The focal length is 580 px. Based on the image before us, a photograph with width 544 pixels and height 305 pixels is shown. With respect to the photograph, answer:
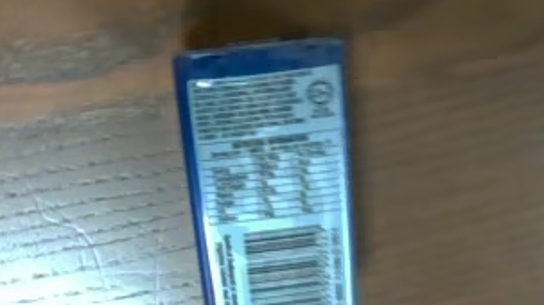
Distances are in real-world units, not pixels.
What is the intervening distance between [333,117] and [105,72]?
0.198 feet

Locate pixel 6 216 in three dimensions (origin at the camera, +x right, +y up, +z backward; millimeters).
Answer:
(-72, -17, -156)

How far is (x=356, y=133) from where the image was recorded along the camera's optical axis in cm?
16.1

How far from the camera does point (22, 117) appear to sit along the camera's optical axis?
150 millimetres

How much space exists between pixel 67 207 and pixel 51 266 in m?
0.018

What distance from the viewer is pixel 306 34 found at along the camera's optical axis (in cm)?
15.3

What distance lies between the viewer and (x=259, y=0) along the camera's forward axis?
149mm

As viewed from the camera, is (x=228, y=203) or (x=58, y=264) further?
(x=58, y=264)

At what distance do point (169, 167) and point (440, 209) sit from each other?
78mm

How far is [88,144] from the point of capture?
0.154 metres

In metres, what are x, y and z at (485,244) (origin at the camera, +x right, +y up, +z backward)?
(0.063, -0.027, -0.173)

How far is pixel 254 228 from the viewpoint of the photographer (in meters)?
0.140

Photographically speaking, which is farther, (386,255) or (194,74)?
(386,255)

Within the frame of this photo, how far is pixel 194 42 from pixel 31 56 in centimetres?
4.2

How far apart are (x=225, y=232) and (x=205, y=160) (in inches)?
0.73

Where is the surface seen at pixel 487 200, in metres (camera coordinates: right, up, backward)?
(0.062, -0.014, -0.170)

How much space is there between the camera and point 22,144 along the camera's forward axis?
0.499 feet

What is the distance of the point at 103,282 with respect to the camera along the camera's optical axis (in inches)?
6.44

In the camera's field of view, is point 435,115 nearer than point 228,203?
No

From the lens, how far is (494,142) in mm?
166

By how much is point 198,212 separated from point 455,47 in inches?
3.22
